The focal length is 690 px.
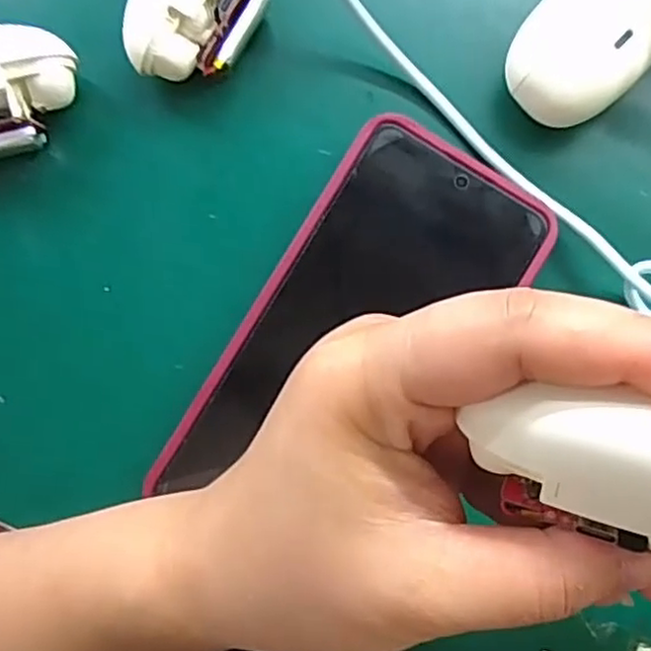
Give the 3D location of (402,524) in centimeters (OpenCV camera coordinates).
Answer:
(1.7, 4.3, 14.4)

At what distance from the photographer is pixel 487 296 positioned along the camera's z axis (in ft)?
0.43

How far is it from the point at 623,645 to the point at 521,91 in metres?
0.21

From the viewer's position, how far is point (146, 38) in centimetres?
25.1

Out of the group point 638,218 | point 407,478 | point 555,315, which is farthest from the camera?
point 638,218

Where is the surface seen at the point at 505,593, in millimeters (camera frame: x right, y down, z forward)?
(37, 56, 138)

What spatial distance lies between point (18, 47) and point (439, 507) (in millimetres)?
209

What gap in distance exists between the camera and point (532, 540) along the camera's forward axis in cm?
14.2

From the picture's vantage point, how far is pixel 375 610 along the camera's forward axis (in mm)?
141

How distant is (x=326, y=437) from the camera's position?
0.465ft

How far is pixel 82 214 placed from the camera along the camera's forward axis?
0.880ft

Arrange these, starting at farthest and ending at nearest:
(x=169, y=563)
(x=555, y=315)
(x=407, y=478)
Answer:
(x=169, y=563) → (x=407, y=478) → (x=555, y=315)

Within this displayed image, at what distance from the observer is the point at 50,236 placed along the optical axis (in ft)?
0.87

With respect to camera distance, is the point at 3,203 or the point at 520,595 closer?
the point at 520,595

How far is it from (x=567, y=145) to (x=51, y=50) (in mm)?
189

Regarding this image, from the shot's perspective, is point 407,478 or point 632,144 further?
point 632,144

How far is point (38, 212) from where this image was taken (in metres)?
0.27

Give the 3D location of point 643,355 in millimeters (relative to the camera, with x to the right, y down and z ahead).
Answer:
(58, 5, 120)

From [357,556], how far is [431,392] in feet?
0.13

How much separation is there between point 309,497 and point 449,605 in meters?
0.04

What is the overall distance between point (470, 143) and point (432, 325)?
15.2cm

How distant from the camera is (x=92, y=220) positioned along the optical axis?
0.27 m
